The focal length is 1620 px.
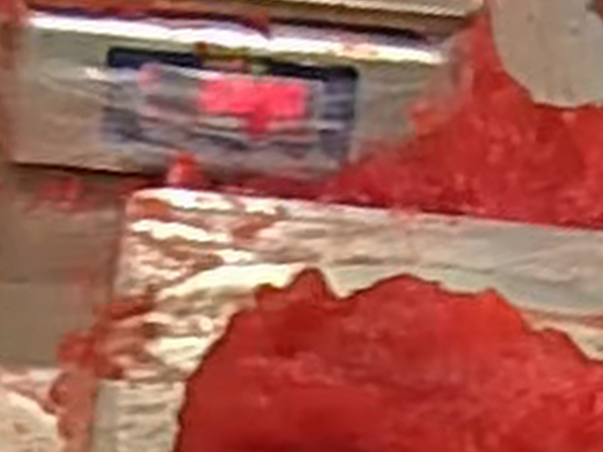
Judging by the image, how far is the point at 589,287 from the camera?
58.6cm

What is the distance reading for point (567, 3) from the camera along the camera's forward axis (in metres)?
0.913

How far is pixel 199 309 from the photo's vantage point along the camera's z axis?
557mm

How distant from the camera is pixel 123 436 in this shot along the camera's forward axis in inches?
20.36

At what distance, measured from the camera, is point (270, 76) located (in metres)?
0.772

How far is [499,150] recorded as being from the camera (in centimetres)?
75.9

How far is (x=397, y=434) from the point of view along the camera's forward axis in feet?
1.529

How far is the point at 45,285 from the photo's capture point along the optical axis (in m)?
0.748

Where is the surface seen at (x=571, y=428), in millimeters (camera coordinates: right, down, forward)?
(80, 60, 491)

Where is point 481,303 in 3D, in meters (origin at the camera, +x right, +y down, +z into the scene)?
(0.056, 0.024, 0.510)

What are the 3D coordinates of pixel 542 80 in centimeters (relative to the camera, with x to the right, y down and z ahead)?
(12.9, -7.8, 86.9)

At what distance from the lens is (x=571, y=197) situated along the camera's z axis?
2.458 ft
